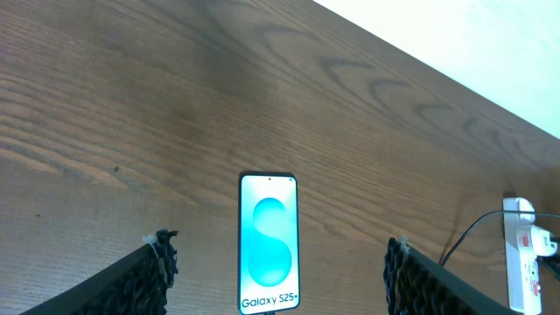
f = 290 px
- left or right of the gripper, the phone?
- Left.
